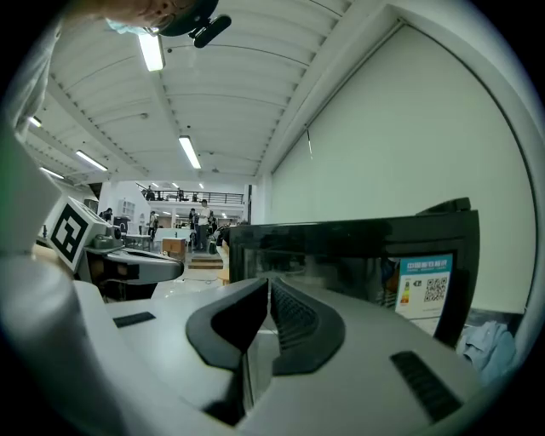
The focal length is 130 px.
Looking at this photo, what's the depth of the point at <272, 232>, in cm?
I'd say 17.7 cm.
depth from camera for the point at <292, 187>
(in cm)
About 214.3 cm.
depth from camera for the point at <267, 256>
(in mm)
Close to 178 mm.
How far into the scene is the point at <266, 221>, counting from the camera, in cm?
319.4 cm from the camera.
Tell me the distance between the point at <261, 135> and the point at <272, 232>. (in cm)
Roughly 271.1 cm.
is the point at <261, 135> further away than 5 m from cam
no
